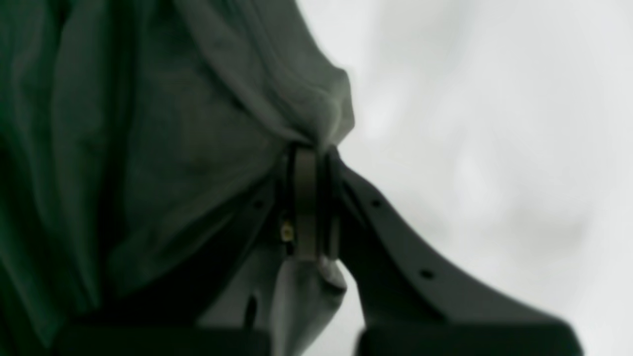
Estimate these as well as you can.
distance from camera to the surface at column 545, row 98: 123mm.
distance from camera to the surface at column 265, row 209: 83mm.
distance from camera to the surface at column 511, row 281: 120mm.
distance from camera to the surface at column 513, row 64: 125mm.
